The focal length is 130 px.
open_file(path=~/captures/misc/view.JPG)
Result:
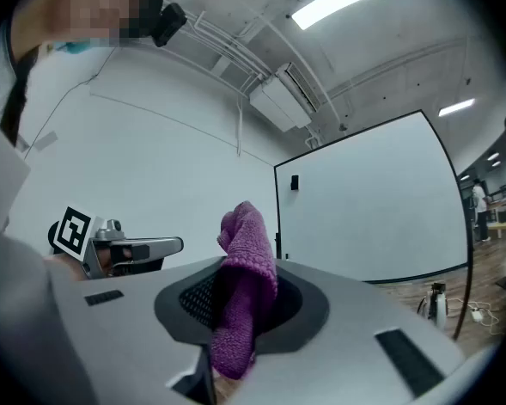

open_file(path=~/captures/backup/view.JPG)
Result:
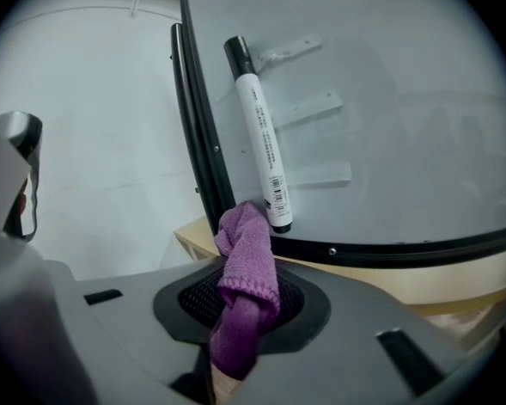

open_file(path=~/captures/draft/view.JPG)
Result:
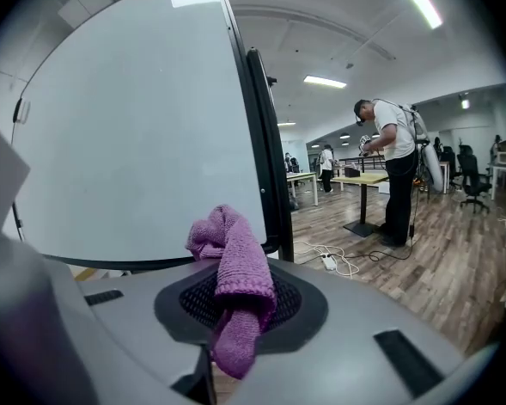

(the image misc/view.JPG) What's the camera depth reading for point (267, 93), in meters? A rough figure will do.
Roughly 1.4 m.

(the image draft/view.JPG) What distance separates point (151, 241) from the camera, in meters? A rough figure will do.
Roughly 0.2 m.

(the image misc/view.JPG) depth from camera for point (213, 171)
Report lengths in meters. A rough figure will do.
Roughly 1.2 m.

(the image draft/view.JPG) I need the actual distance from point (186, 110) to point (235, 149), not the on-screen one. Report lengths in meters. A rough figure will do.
Roughly 0.1 m.

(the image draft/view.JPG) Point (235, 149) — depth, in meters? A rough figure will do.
Roughly 0.2 m.

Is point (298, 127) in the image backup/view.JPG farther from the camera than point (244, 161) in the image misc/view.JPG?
No.

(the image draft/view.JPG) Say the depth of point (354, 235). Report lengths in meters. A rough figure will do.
Roughly 1.4 m.

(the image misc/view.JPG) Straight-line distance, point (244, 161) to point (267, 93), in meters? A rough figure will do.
Roughly 1.0 m.

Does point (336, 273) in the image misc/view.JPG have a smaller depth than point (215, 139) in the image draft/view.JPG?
No.

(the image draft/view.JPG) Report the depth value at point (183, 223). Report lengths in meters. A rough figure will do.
Roughly 0.2 m.

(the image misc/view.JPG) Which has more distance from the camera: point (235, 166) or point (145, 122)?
Point (235, 166).

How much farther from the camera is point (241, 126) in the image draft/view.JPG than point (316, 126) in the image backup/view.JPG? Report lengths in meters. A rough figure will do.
0.1 m.

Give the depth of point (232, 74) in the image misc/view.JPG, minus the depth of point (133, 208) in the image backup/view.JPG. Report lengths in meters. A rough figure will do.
1.1 m.

